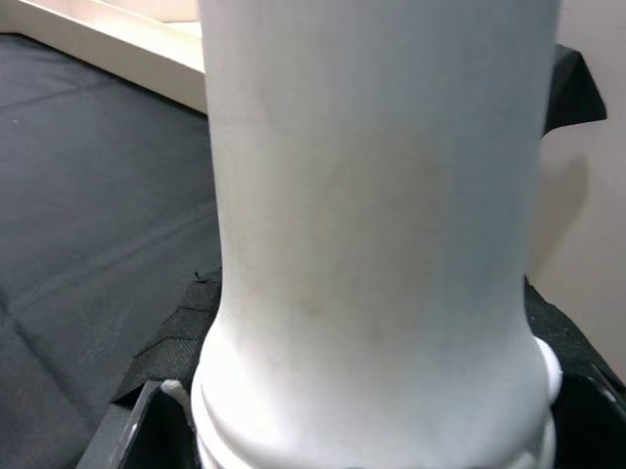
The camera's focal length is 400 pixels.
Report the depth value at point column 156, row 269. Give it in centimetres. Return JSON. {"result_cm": 21.3}
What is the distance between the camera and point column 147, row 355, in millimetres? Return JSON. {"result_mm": 67}
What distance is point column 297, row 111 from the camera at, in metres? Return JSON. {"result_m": 0.052}
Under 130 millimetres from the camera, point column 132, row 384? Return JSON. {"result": true}
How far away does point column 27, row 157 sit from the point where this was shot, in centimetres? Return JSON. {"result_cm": 27.0}
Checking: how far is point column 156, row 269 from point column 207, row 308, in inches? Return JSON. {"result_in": 6.0}
